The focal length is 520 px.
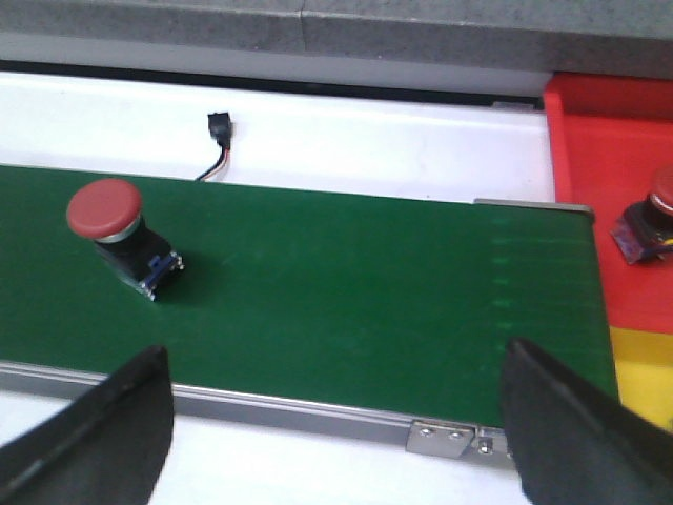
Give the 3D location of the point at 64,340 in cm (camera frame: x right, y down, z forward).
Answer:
(-16.1, 6.0, 31.3)

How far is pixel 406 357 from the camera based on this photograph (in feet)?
0.97

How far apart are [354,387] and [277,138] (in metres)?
0.28

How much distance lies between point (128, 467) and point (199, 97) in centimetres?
48.4

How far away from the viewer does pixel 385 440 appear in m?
0.32

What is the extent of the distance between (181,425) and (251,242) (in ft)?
0.43

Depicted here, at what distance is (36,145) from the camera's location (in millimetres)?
501

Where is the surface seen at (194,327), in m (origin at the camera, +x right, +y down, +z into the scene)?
(-0.084, 0.053, 0.314)

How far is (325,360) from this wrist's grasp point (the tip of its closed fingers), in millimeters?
186

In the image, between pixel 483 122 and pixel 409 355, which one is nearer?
pixel 409 355

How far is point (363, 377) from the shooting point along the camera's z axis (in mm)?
292

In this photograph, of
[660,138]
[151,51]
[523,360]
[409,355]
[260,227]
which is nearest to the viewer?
[523,360]

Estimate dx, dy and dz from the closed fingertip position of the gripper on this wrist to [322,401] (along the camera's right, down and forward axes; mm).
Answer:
(-9, 57, 169)

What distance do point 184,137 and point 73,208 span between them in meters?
0.24

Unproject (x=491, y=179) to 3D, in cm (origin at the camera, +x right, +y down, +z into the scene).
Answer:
(13.7, -5.3, 44.9)

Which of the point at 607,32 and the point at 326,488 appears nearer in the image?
the point at 326,488

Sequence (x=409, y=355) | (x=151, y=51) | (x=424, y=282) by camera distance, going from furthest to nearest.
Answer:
(x=151, y=51)
(x=424, y=282)
(x=409, y=355)

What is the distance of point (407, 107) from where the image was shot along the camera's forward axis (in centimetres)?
50.5

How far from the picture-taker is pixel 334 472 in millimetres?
329

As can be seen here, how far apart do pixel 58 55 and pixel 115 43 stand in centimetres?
7.7

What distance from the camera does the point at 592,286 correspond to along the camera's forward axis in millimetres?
317

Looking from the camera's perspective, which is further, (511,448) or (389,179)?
(389,179)

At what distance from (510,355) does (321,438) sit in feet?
0.85

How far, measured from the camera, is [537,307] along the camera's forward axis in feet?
1.02

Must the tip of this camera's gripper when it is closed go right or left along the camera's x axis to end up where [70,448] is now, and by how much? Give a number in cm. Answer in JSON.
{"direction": "left", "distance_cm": 4.0}

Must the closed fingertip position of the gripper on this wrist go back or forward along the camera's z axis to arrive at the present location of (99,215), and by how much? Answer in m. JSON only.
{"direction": "forward", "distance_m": 0.148}

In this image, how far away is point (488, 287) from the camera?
0.32 meters
